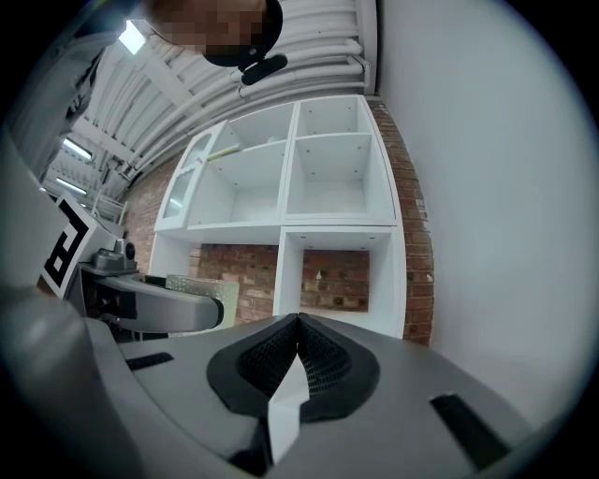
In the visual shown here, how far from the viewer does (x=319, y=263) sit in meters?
0.608

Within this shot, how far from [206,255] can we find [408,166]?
51.45 inches

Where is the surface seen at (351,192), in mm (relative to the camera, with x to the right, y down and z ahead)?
(227, -208, 585)

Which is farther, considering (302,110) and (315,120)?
(315,120)

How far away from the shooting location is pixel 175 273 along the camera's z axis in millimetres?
623

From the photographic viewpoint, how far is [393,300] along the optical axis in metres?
0.256

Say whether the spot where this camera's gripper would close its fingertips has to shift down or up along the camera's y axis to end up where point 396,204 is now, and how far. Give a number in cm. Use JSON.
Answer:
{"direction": "up", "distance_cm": 13.8}

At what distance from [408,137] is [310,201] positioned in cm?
74.7

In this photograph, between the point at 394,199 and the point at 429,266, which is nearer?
the point at 394,199

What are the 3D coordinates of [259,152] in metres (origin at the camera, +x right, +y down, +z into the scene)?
(-0.155, -0.335, 0.487)

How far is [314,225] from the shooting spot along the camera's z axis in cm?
33.5

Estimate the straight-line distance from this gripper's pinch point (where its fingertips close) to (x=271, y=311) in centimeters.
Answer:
59.0

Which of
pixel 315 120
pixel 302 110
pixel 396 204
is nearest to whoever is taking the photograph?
pixel 396 204

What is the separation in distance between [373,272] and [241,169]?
67.9cm

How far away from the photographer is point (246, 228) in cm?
40.2

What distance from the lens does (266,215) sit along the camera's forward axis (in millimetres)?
660

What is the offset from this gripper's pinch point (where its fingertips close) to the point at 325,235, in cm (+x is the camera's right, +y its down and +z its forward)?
(7.0, -6.3, 24.1)

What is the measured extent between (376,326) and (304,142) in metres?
0.626

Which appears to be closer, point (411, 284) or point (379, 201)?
point (379, 201)

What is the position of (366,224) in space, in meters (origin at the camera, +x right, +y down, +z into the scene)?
(0.153, -0.035, 0.306)

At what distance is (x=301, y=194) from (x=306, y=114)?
17.10 inches

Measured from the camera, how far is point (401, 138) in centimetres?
68.6

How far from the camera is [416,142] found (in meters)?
0.552

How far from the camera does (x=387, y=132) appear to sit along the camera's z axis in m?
0.719

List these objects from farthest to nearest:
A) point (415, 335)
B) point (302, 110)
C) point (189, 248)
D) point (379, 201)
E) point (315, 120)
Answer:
point (189, 248)
point (315, 120)
point (302, 110)
point (415, 335)
point (379, 201)

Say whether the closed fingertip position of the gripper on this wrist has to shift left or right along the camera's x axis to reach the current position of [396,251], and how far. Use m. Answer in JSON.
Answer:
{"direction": "right", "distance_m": 0.220}

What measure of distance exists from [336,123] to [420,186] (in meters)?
0.548
